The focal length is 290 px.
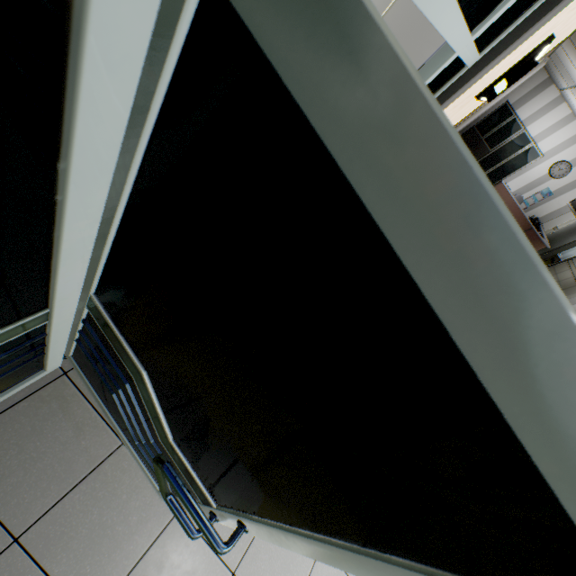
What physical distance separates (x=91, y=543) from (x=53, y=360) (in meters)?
0.90

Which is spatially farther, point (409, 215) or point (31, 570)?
point (31, 570)

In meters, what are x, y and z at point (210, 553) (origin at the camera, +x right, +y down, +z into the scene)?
(-0.45, 1.52, 1.65)

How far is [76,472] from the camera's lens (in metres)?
1.45

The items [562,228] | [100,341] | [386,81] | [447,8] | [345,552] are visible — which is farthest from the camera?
[562,228]

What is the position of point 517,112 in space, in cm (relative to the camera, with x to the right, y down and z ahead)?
(775, -593, 975)

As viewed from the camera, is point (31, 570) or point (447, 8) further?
point (31, 570)

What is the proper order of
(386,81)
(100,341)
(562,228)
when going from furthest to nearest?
1. (562,228)
2. (100,341)
3. (386,81)

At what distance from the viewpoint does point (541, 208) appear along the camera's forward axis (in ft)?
34.6

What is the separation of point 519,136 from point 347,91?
1299cm

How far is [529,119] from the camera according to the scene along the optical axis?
966 cm

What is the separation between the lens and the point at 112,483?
1.52m

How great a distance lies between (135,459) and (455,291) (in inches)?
74.5

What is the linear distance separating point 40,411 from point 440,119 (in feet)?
6.54

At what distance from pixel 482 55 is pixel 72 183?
236 cm

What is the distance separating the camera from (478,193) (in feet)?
0.79

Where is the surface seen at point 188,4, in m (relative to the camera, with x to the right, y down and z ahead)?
(-0.12, -0.33, 0.33)

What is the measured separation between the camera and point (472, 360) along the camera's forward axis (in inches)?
11.7

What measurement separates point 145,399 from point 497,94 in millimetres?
5969

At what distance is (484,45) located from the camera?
5.51 ft

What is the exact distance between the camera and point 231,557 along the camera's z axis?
1.70 metres

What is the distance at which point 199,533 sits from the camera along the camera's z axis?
103cm

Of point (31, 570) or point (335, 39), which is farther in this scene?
point (31, 570)
